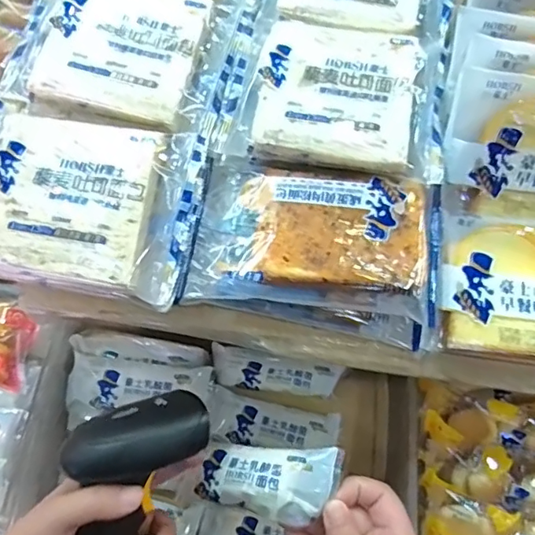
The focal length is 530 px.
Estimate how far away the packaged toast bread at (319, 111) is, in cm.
35.1
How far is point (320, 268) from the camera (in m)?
0.323
